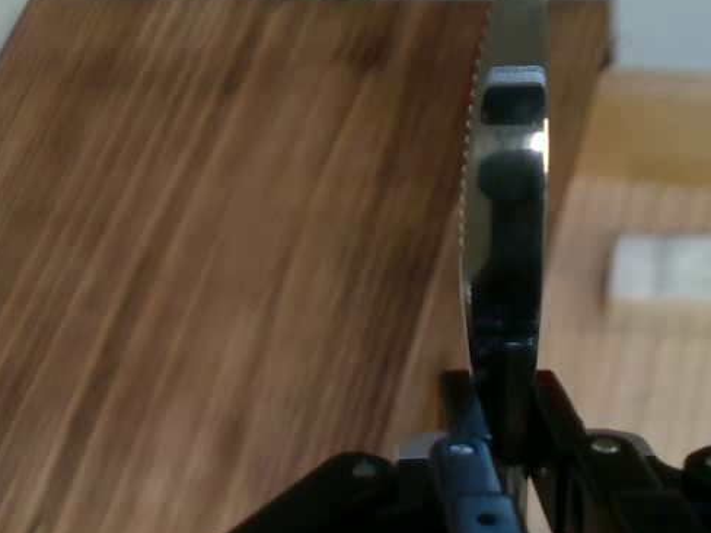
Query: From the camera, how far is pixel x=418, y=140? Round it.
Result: Estimated at 47 centimeters.
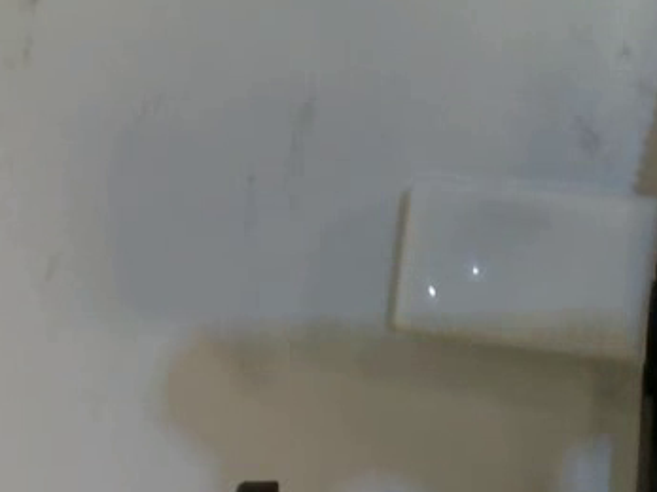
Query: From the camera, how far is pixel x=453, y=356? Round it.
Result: Estimated at 24 centimeters.
